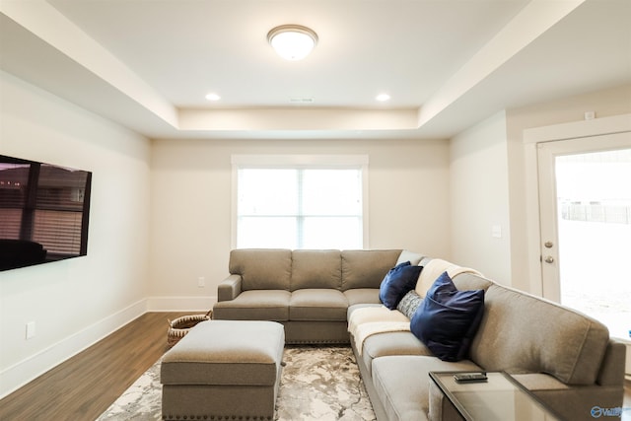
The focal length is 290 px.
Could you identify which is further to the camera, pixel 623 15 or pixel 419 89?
pixel 419 89

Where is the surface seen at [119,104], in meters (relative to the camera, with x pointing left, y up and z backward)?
(1.95, 1.06, -2.84)

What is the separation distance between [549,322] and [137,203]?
435 cm

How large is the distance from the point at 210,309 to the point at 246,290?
3.45 feet

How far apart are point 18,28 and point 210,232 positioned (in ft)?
9.35

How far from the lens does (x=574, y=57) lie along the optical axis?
205cm

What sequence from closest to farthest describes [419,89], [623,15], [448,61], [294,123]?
[623,15] < [448,61] < [419,89] < [294,123]

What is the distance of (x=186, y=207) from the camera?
4172mm

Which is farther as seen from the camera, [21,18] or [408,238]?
[408,238]

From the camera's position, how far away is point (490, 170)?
325 centimetres

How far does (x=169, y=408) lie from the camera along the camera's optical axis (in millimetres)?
1765

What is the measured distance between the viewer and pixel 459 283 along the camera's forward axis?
6.73 feet

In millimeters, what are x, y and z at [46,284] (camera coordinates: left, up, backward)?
(2368, -652, -2520)

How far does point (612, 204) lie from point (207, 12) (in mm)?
3701

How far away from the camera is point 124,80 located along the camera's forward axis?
2617mm

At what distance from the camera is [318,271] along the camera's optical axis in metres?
3.52

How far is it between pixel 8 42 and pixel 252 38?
60.7 inches

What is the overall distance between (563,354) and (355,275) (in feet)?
7.77

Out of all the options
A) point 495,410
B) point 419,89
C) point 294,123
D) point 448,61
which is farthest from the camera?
point 294,123

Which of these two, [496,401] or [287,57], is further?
[287,57]

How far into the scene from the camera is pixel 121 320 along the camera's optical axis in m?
3.52

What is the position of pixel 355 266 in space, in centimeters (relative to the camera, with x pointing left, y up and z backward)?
(-49, -69, -353)

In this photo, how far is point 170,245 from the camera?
13.6ft
